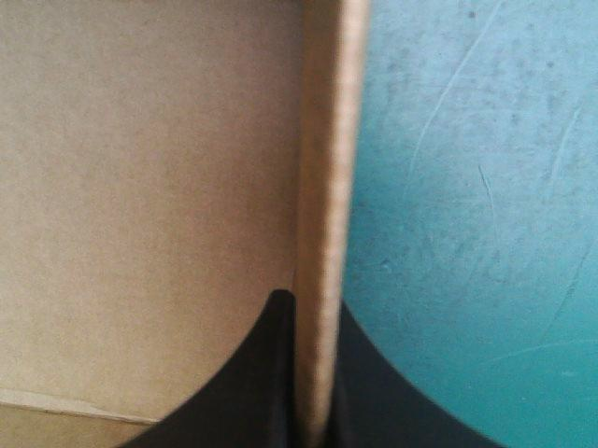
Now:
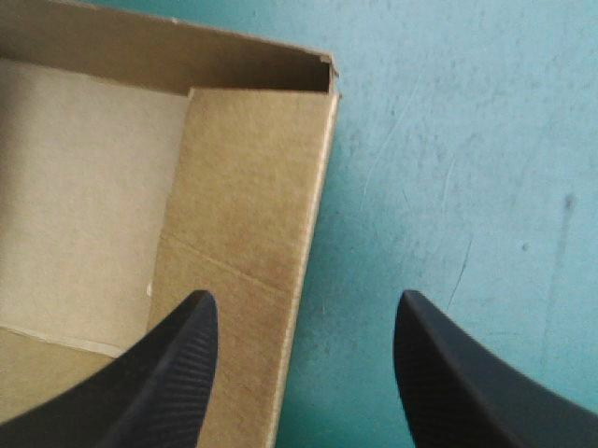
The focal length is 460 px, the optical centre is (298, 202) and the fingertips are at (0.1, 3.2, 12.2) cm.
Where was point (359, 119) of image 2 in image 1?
[407, 28]
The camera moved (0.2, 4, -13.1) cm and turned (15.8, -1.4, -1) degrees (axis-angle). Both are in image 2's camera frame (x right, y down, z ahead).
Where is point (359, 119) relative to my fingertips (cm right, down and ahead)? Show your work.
Match in image 1: (407, 28)
Lens distortion: small
Without the rotation = (407, 28) rotated by (-15.8, 1.4, 1) degrees = (414, 164)
Parallax in x = 414 - 359 = 55 px
Pixels from centre = 414 - 298 = 116 px
Depth = (focal length × move right - pixels from centre × move ahead) / parallax = (460 × 0.2 - 116 × (-13.1)) / 55 = (92 - (-1519.6)) / 55 = 1611.6 / 55 = 29.3 cm
Right of the camera = (x - centre x) × depth / focal length = (359 - 298) × 29.3 / 460 = 3.9 cm
Down from the camera = (y - centre y) × depth / focal length = (119 - 202) × 29.3 / 460 = -5.3 cm
Offset = (right, down, depth) - fingertips = (3.9, -5.3, 29.3) - (0.1, 3.2, 12.2) = (3.8, -8.5, 17.1) cm
If I closed now, would that point be between the fingertips? no
